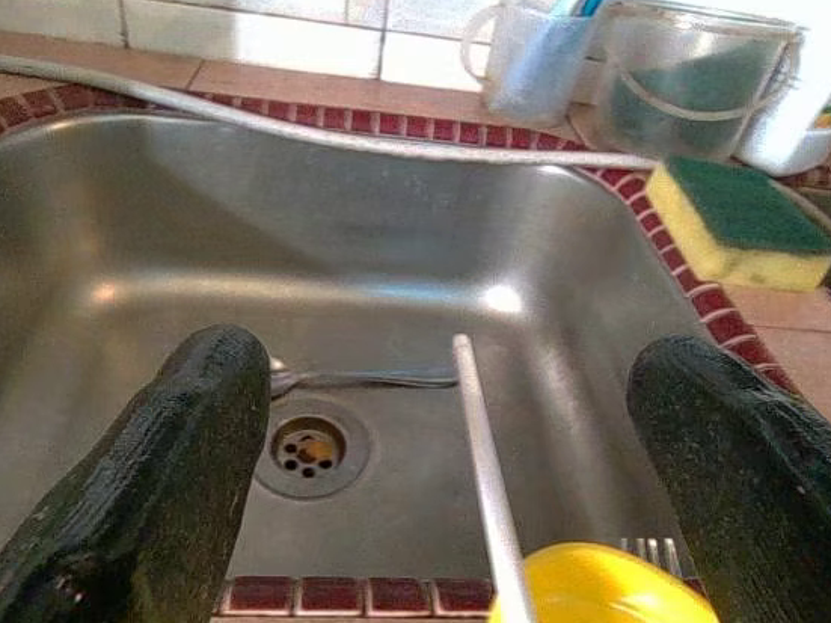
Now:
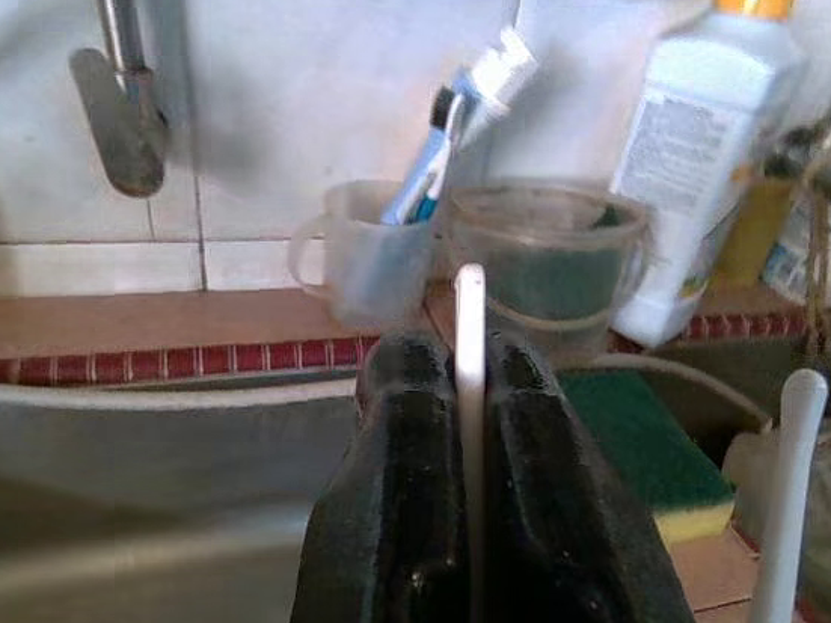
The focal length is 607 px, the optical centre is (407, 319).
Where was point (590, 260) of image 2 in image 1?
[738, 57]
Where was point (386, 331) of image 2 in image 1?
[533, 124]
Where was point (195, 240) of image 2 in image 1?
[379, 29]
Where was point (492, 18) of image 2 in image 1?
out of view
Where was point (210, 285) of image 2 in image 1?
[383, 76]
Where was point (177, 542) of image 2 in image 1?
[330, 289]
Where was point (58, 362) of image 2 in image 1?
[267, 103]
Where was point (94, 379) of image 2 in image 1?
[295, 119]
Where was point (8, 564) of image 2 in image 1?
[203, 276]
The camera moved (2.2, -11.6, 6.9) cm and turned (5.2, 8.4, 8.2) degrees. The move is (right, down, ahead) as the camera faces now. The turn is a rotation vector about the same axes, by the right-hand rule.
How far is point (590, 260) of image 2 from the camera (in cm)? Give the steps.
In image 1: (738, 57)
Lens distortion: small
Without the rotation = (738, 57) rotated by (-5.2, -8.4, -8.2) degrees = (589, 99)
Disparity in y = 99 - 260 = -161 px
Pixels from centre = 99 - 319 = -220 px
Depth = (focal length * move down - pixels from centre * move ahead) / disparity = (607 * (-11.6) - (-220) * 6.9) / (-161) = (-7041.2 - (-1518)) / (-161) = -5523.2 / (-161) = 34.3 cm
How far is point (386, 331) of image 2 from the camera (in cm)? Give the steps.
In image 1: (533, 124)
Lens distortion: small
Without the rotation = (533, 124) rotated by (-5.2, -8.4, -8.2) degrees = (417, 177)
Disparity in y = 177 - 331 = -154 px
Pixels from centre = 177 - 319 = -142 px
Depth = (focal length * move down - pixels from centre * move ahead) / disparity = (607 * (-11.6) - (-142) * 6.9) / (-154) = (-7041.2 - (-979.8)) / (-154) = -6061.4 / (-154) = 39.4 cm
